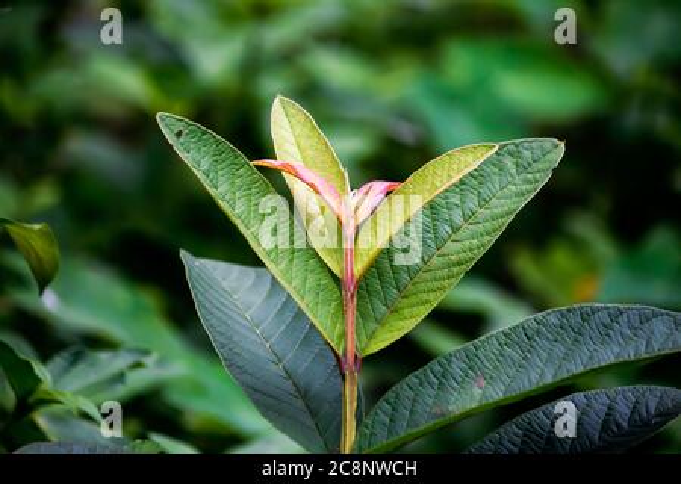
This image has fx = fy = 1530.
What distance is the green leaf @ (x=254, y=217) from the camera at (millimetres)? Approx. 441 millimetres.
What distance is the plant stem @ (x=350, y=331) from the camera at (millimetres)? Approx. 446 millimetres.
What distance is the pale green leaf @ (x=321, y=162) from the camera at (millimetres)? Approx. 456 millimetres.
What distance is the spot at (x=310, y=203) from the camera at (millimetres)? Approx. 457 millimetres.
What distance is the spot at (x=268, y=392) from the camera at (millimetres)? Approx. 466 millimetres.
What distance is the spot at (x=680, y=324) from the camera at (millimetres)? Approx. 432 millimetres.
